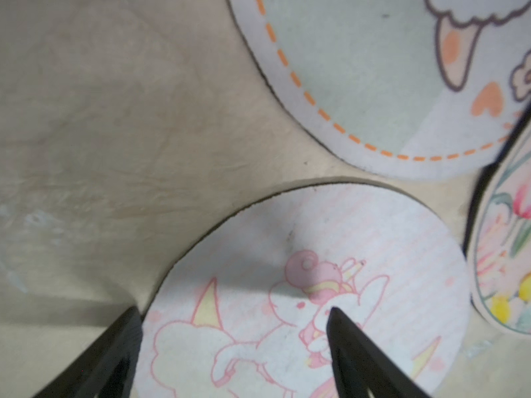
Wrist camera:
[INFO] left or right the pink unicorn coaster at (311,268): right
